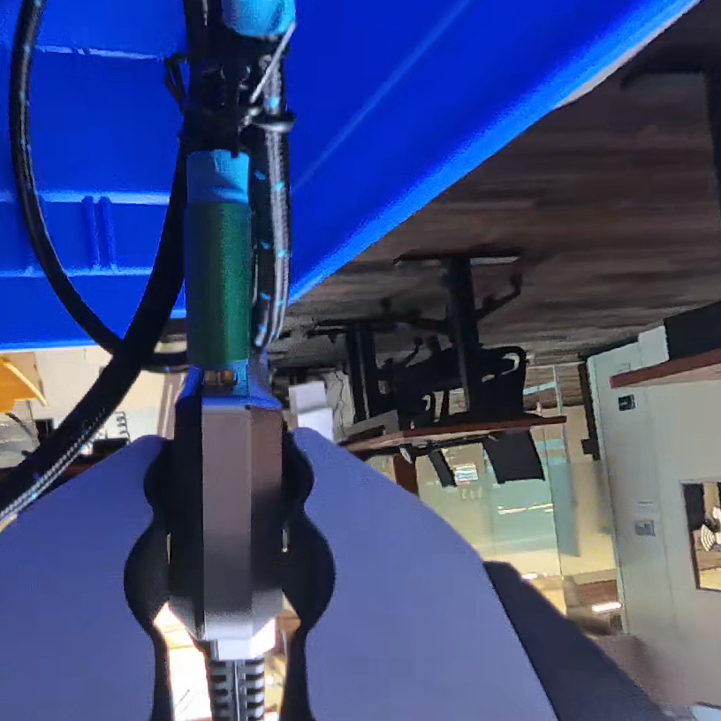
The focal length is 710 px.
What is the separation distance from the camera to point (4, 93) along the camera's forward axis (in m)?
0.242

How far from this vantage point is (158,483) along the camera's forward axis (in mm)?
108

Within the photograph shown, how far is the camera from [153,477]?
0.353 ft

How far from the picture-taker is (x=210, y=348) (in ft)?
0.365

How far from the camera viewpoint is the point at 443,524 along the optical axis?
0.338ft

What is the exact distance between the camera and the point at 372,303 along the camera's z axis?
12.471ft
